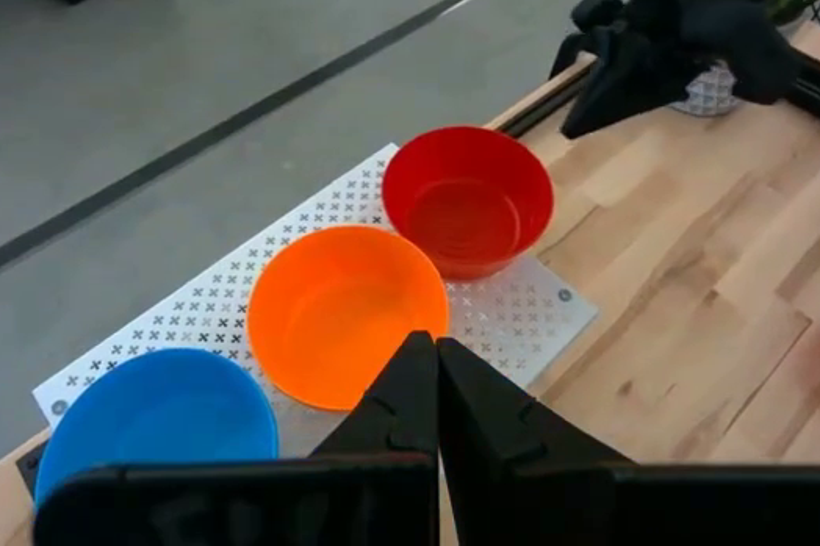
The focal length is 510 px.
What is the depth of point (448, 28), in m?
2.10
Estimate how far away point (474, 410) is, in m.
0.07
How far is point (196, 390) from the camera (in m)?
0.31
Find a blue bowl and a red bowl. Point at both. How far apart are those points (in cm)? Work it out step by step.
Blue bowl: at (176, 410), depth ≈ 30.8 cm
Red bowl: at (468, 188), depth ≈ 39.7 cm
Gap in the image plane ≈ 24.3 cm
Depth gap = 39.7 − 30.8 = 8.9 cm
Straight-line distance = √(gap in the image plane² + depth gap²) = √(24.3² + 8.9²) = 25.9 cm
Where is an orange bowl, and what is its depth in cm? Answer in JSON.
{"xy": [349, 288], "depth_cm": 34.5}
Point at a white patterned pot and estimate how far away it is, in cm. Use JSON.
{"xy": [711, 100], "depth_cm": 61.9}
